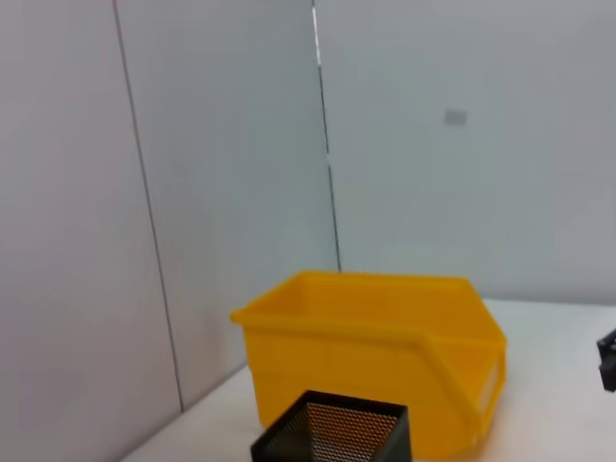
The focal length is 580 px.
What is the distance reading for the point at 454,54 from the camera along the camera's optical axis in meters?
0.81

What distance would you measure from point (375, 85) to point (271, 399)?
20.27 inches

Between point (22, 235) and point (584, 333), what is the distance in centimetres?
61.7

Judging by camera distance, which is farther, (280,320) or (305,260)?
(305,260)

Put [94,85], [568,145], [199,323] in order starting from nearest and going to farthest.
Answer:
[94,85], [199,323], [568,145]

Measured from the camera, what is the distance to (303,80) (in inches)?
33.83

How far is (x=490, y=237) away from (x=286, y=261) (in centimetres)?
30.0

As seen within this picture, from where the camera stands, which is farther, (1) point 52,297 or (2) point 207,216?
(2) point 207,216

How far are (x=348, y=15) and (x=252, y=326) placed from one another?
0.54m

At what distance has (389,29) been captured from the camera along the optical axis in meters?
0.84

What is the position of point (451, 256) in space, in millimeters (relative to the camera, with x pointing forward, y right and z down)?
(887, 227, 35)

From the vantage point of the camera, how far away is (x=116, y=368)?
54.7cm

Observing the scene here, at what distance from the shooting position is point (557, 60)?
0.77 m

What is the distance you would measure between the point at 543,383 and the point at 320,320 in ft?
0.86

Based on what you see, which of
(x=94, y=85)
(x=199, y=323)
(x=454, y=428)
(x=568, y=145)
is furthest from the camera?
(x=568, y=145)

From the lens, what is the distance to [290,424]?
1.231ft

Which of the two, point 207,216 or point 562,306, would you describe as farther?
point 562,306

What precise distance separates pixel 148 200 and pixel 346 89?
42.1 cm

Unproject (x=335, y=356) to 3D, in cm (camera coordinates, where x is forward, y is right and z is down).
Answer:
(50.1, 2.9, 10.5)

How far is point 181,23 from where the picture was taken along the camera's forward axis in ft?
2.06

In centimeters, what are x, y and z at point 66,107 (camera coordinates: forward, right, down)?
(50.2, -19.9, -10.7)

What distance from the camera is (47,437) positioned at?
482mm

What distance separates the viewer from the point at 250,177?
739 millimetres
